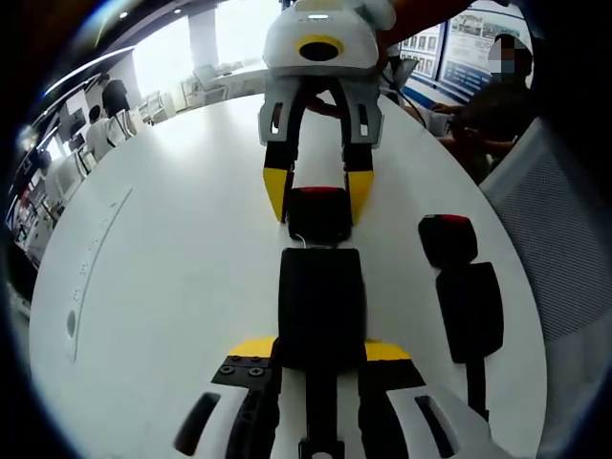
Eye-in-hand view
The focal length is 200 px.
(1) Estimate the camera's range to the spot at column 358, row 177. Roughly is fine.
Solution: Roughly 154 mm from the viewpoint.
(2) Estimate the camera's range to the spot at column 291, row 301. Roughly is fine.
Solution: Roughly 108 mm from the viewpoint.
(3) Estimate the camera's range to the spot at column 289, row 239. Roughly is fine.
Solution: Roughly 170 mm from the viewpoint.
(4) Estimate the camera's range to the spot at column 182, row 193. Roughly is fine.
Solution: Roughly 210 mm from the viewpoint.
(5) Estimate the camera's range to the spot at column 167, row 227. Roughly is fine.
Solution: Roughly 180 mm from the viewpoint.
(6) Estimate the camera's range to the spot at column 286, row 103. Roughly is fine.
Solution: Roughly 136 mm from the viewpoint.
